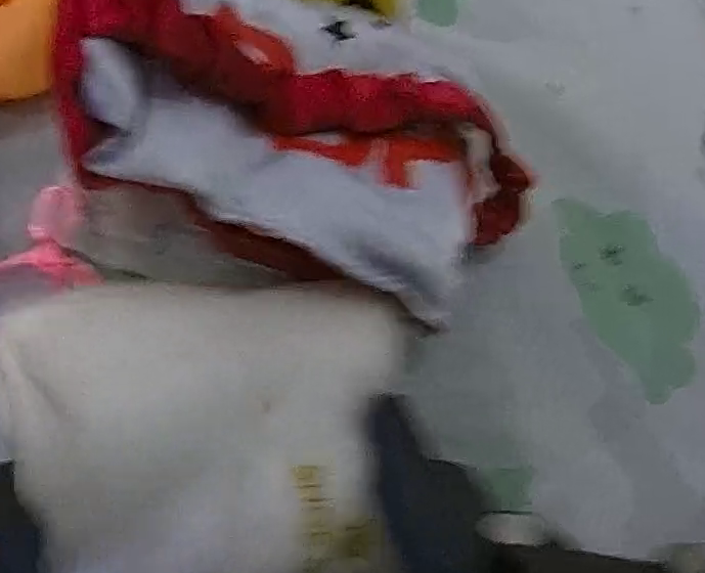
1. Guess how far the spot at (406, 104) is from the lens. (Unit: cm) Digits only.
12.0
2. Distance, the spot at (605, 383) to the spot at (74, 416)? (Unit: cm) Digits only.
11.2
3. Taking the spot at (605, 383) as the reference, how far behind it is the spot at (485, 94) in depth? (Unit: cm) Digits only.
5.0
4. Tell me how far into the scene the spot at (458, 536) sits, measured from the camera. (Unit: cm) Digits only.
8.4
